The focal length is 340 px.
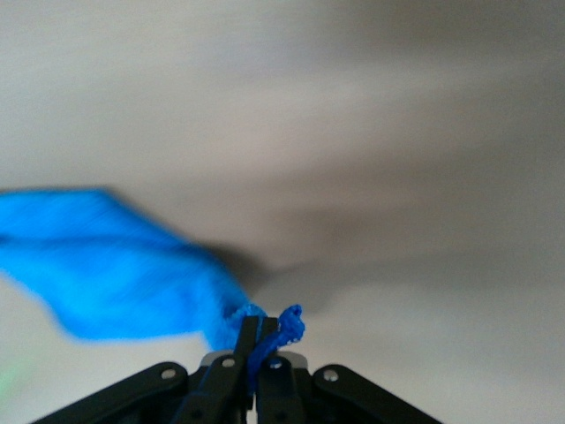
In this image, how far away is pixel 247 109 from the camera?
15.7cm

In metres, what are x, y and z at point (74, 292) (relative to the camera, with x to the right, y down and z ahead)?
(-0.157, 0.059, 0.254)

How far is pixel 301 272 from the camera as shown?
0.659 ft

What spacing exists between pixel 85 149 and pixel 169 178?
2.17 inches

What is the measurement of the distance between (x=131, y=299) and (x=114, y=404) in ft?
0.498

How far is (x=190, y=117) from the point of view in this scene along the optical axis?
0.167 meters

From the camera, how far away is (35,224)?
0.234m

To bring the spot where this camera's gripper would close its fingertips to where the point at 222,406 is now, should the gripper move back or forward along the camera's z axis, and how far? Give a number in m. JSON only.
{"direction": "back", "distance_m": 0.075}

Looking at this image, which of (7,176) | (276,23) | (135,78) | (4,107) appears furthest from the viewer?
(7,176)

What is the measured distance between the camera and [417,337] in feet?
0.668

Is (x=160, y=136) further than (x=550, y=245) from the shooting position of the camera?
Yes

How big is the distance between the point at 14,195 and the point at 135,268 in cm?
10.1

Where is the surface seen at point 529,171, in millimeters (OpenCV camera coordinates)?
(99, -17, 137)

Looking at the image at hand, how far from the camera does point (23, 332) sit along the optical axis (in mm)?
364

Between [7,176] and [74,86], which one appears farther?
[7,176]

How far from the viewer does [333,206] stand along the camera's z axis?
6.73 inches

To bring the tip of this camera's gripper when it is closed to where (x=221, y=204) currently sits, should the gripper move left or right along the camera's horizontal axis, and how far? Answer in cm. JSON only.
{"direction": "left", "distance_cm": 2.5}

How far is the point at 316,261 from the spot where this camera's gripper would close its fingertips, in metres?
0.053

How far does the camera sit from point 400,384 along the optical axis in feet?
0.759

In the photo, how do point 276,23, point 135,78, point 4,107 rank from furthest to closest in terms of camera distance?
point 4,107
point 135,78
point 276,23

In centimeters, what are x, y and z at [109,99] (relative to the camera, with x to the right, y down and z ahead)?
(-9.0, -5.8, 17.4)

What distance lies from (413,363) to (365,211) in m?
0.116

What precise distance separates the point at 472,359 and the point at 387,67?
0.173 m

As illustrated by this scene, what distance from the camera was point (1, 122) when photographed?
0.204 m

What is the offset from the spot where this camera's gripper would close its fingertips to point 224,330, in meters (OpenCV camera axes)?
(-0.024, 0.007, 0.031)

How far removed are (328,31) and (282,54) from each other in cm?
2.0

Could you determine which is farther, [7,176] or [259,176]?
[7,176]
